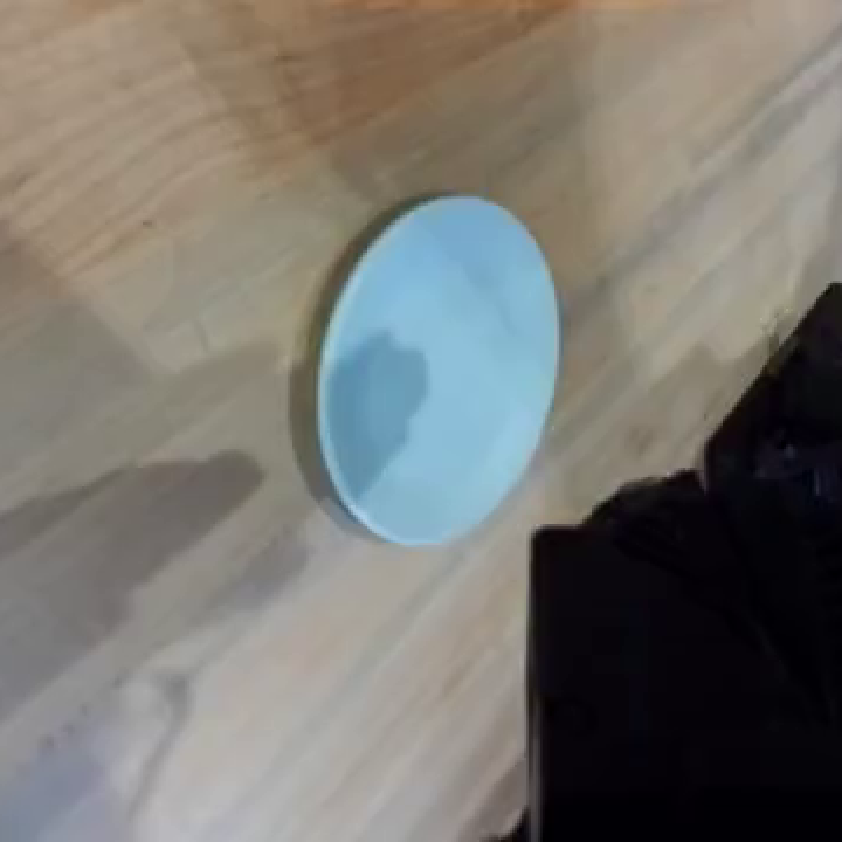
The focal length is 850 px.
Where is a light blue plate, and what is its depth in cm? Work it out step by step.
Pixel: (440, 337)
Edges: (400, 543), (476, 198)
Apparent size = √((476 - 400)² + (543 - 198)²) = 353 px
Actual size ≈ 11.5 cm
Distance = focal length · actual size / apparent size = 850 · 11.5 / 353 = 27.7 cm
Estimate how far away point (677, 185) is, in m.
0.39
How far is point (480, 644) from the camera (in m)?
0.34
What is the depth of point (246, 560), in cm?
24.2
